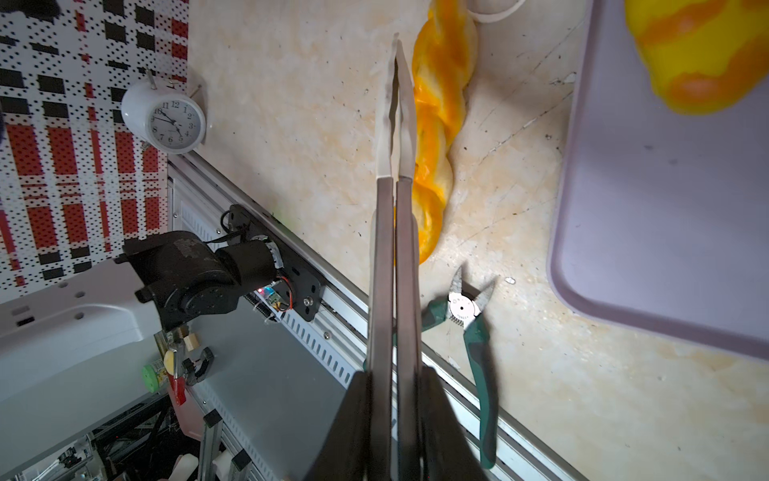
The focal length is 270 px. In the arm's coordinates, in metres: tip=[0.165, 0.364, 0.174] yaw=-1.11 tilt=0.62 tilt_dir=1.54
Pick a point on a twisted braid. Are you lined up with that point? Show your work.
Twisted braid: pixel (437, 125)
Going straight down, the gripper lands at: (488, 265)
Gap right in the picture ≈ -0.038 m
Gap up in the picture ≈ 0.106 m
Picture right, in the arm's axes = (cos(yaw), sin(yaw)) = (cos(-1.11), sin(-1.11)) = (0.445, -0.896)
Picture up, in the arm's axes = (-sin(yaw), cos(yaw)) = (0.896, 0.445)
Move = gap right × picture right + gap up × picture up = -0.038 × (0.445, -0.896) + 0.106 × (0.896, 0.445) = (0.078, 0.081) m
New position = tip + move = (0.165, 0.364) + (0.078, 0.081) = (0.243, 0.445) m
Distance to move = √(0.078² + 0.081²) = 0.112 m
Lined up (within 0.02 m)? 0.112 ≥ 0.02, so no
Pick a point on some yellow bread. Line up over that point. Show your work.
Yellow bread: pixel (699, 55)
Going straight down, the gripper lands at: (488, 265)
Gap right in the picture ≈ 0.096 m
Gap up in the picture ≈ 0.121 m
Picture right, in the arm's axes = (cos(yaw), sin(yaw)) = (cos(-1.11), sin(-1.11)) = (0.445, -0.896)
Picture up, in the arm's axes = (-sin(yaw), cos(yaw)) = (0.896, 0.445)
Move = gap right × picture right + gap up × picture up = 0.096 × (0.445, -0.896) + 0.121 × (0.896, 0.445) = (0.151, -0.032) m
New position = tip + move = (0.165, 0.364) + (0.151, -0.032) = (0.316, 0.332) m
Distance to move = √(0.151² + (-0.032)²) = 0.154 m
Already lined up (within 0.02 m)? 0.154 ≥ 0.02, so no
